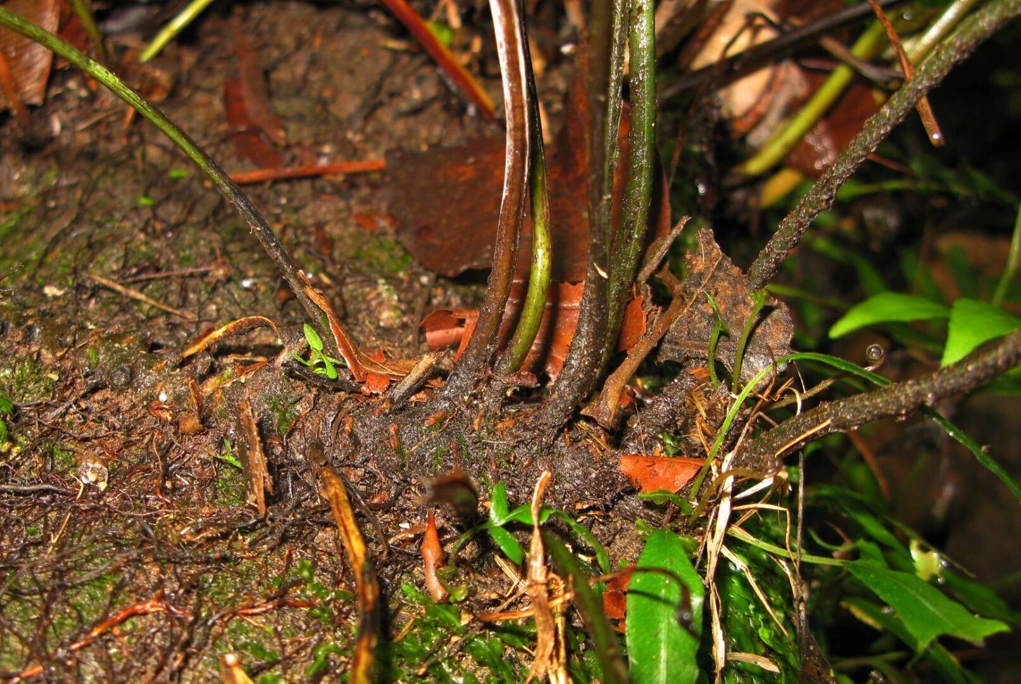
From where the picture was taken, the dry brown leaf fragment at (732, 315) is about 10 in away.
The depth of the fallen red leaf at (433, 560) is 9 in.
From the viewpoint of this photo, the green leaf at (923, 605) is 9 in away.
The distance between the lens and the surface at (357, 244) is 12 in.
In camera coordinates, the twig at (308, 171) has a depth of 13 in.
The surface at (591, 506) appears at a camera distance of 10 in.
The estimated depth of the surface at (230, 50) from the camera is 14 in.
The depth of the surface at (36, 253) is 12 in.
